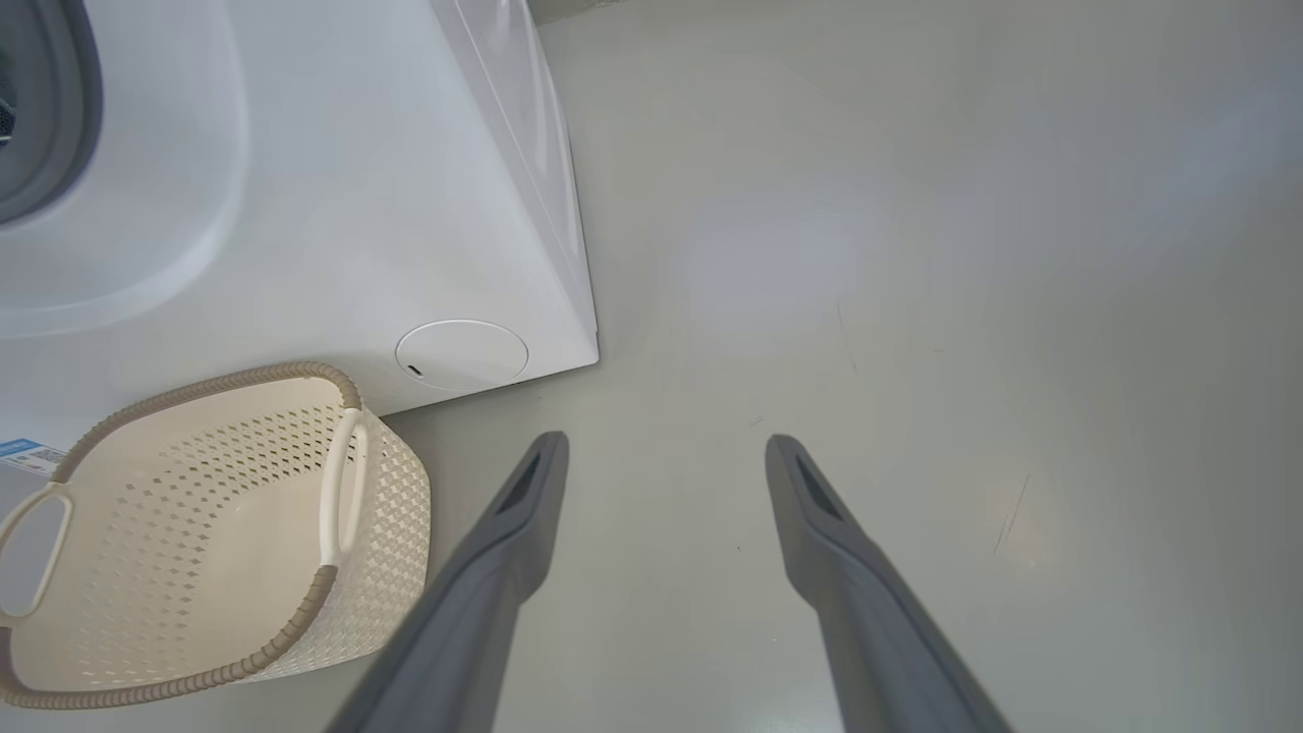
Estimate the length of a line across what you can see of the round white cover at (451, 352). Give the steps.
Real span ≈ 9.8 cm
Endpoints: (397, 345), (526, 364)
Apparent span = √((526 - 397)² + (364 - 345)²) = 130 px
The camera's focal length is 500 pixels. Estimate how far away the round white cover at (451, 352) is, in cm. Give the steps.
Distance = focal length × real span / apparent span = 500 × 9.8 / 130 = 37.7 cm
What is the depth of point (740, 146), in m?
0.54
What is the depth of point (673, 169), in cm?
53.7
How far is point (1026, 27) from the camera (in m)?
0.53
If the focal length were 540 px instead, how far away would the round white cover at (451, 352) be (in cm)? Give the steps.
Distance = focal length × real span / apparent span = 540 × 9.8 / 130 = 40.7 cm
